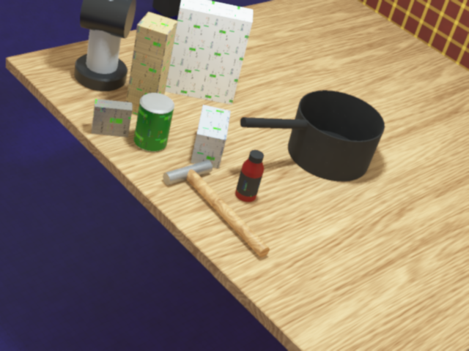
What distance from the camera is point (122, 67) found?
194.8cm

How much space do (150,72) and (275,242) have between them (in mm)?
478

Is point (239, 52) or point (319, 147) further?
point (239, 52)

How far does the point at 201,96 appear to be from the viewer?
77.63 inches

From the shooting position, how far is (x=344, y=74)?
2217 millimetres

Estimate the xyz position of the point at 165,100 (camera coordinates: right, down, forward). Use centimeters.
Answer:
(-14.7, -16.0, 173.8)

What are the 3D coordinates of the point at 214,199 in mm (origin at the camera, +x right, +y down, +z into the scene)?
(-41, 50, 1651)

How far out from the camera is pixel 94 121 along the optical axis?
175.6cm

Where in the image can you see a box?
(211, 136)

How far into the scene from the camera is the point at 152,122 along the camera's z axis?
1.717m

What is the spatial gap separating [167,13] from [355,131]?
1951 millimetres

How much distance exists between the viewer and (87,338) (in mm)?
2197

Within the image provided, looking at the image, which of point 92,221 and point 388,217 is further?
point 92,221

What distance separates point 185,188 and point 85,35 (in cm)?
192.3

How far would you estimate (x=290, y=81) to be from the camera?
6.985ft

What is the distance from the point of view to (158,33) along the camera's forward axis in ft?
5.674

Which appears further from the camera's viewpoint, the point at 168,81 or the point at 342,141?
the point at 168,81

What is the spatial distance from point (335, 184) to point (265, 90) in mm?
377
